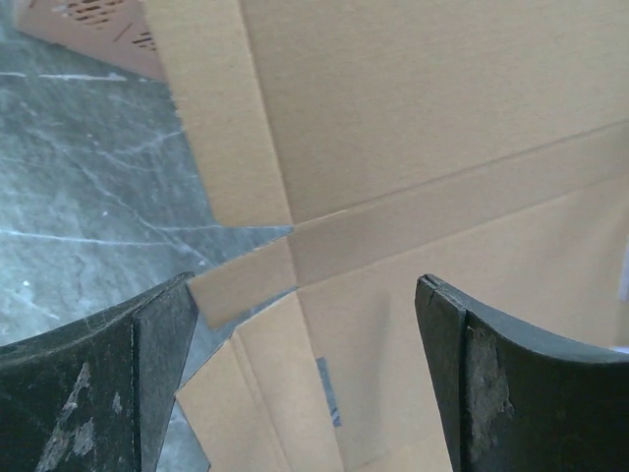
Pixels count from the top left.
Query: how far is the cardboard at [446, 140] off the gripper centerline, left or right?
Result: 0.052 m right
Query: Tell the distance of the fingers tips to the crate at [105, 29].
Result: 0.438 m
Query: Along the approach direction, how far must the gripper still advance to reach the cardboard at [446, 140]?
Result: 0.043 m
